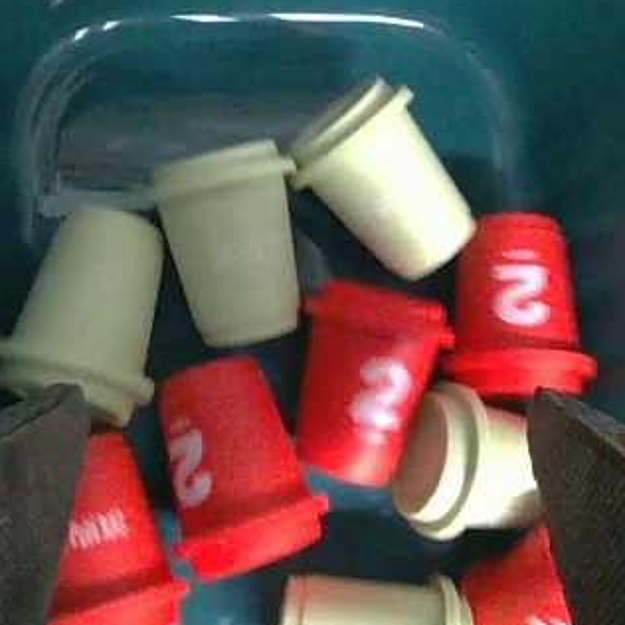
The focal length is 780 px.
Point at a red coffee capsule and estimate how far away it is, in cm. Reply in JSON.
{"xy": [517, 351], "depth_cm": 19.2}
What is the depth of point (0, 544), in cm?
11.3
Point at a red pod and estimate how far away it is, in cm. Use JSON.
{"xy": [248, 513], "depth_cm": 16.7}
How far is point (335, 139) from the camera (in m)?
0.18
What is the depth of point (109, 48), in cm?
19.8
